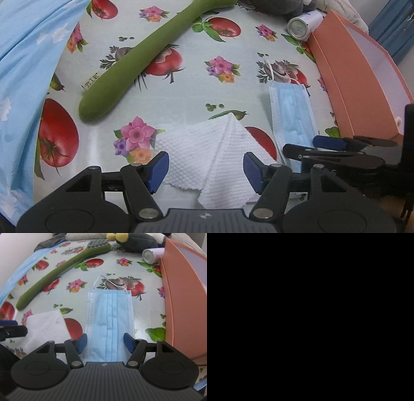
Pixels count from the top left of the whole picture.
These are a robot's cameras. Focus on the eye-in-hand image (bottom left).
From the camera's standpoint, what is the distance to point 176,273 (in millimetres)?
148

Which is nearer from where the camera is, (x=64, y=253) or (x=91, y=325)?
(x=91, y=325)

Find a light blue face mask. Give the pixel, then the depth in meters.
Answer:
[110, 320], 0.170 meters

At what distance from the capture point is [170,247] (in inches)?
6.71

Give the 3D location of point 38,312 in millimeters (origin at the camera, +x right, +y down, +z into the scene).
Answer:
(-179, -1, 214)

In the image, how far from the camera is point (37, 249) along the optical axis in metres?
0.60

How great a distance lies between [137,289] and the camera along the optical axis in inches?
9.08

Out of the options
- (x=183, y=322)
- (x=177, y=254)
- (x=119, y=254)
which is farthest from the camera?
(x=119, y=254)

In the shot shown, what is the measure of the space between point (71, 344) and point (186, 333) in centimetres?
14.0

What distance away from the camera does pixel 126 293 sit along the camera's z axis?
20.9cm

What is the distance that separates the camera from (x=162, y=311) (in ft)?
0.63

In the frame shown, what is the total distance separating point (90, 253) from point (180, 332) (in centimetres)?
38.4

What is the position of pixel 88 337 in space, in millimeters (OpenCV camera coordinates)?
(-31, 44, 169)

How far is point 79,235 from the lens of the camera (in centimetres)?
48.7

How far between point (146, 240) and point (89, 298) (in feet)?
1.05

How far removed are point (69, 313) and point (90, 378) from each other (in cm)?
18.2

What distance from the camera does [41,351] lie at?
0.217 ft

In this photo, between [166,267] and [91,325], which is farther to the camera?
[166,267]
